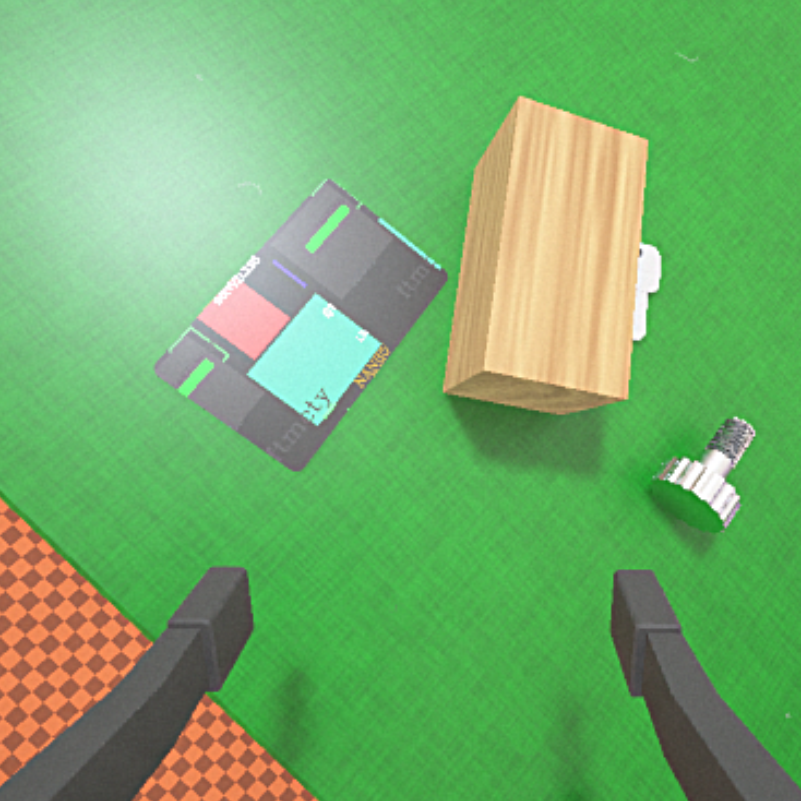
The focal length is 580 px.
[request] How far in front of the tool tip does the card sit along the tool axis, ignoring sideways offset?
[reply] 0.085 m
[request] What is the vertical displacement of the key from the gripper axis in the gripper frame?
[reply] Up 0.049 m
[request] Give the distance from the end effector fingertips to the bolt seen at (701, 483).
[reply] 0.116 m
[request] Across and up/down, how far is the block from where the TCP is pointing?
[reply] Right 0.030 m, up 0.061 m
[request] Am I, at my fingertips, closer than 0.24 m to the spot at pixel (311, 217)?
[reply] Yes
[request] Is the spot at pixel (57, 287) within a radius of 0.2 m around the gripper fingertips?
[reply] Yes
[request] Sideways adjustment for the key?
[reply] Right 0.075 m
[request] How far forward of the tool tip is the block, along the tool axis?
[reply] 0.074 m
